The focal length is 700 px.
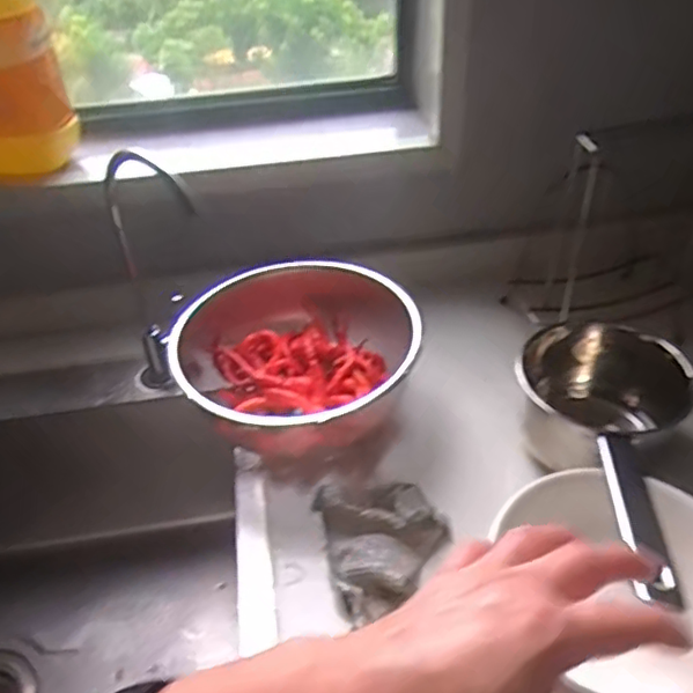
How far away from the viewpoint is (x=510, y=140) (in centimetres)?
71.5

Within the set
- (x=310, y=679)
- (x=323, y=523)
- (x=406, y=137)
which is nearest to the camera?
(x=310, y=679)

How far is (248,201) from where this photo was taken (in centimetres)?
68.7

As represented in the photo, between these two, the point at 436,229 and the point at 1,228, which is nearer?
the point at 1,228

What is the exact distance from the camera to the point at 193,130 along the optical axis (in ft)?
2.318

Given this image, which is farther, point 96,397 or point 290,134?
point 290,134

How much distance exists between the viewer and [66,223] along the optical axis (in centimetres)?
70.2

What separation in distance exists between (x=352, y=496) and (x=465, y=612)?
12.22 inches

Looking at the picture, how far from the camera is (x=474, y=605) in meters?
0.258

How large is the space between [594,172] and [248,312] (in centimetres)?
32.7

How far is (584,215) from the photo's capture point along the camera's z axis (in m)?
0.604

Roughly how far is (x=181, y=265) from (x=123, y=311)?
0.080 meters

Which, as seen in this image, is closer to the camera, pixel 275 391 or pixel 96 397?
pixel 275 391

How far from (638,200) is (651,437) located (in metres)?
0.301

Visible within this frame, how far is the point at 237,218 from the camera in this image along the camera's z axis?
69.2 centimetres

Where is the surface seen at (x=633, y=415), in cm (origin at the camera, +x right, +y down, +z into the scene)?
(23.2, 5.6, 56.6)

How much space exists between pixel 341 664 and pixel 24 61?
538mm

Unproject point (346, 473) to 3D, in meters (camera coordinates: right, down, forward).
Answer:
(0.000, 0.110, 0.605)

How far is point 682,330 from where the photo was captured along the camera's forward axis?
0.704 meters

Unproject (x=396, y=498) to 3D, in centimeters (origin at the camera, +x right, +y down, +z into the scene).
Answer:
(3.9, 12.0, 55.4)

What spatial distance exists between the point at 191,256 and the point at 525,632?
537 mm

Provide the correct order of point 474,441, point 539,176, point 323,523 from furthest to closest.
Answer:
1. point 539,176
2. point 474,441
3. point 323,523

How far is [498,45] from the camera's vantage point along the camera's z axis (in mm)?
666
